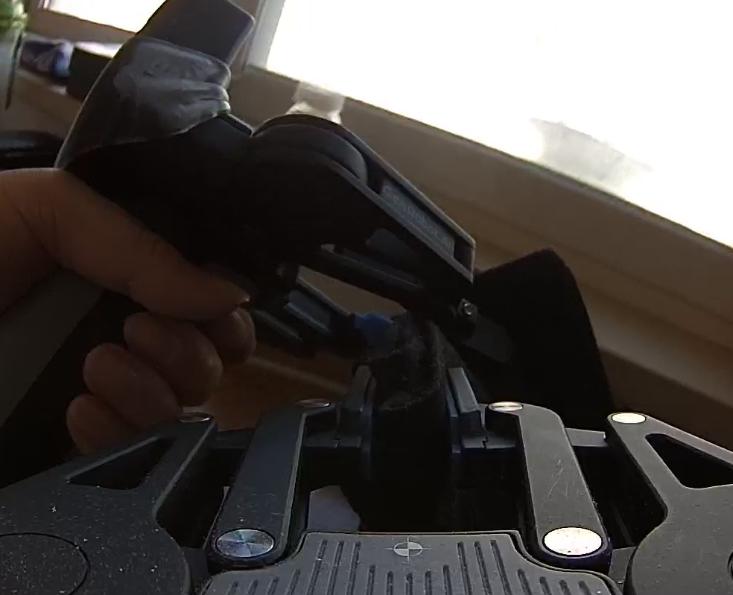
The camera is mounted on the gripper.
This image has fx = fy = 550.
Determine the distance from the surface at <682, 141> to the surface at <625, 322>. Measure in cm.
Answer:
approx. 17.9 cm
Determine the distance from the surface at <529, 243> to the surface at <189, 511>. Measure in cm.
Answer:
approx. 43.9 cm
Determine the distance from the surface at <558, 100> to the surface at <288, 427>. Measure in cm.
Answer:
approx. 46.4 cm
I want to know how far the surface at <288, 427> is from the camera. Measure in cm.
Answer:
approx. 9.0 cm
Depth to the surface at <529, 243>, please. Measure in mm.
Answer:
approx. 472 mm
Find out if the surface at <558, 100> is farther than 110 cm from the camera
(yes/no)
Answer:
no
